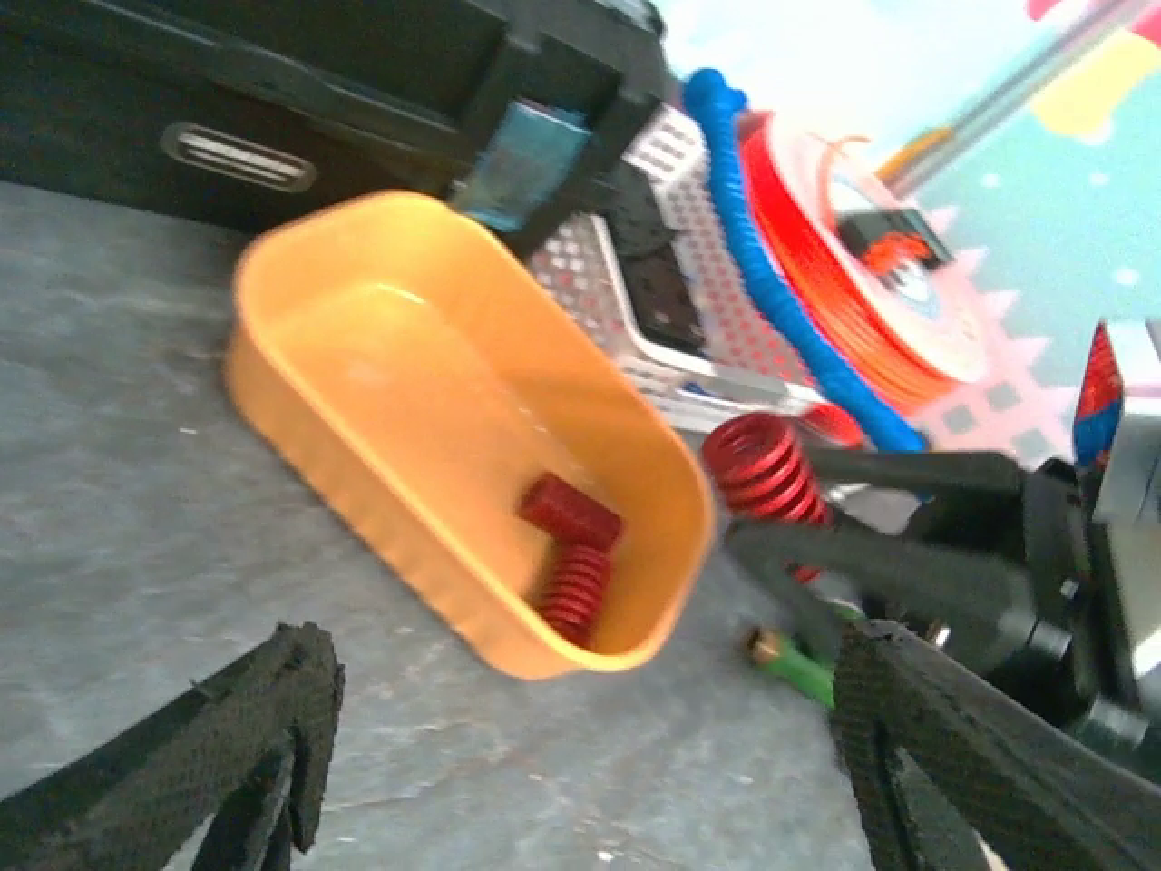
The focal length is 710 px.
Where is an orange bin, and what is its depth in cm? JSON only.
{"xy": [311, 309], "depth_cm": 36.2}
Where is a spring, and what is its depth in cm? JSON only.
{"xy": [762, 469], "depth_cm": 21.4}
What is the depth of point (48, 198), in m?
0.315
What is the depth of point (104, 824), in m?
0.053
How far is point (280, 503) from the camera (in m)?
0.311
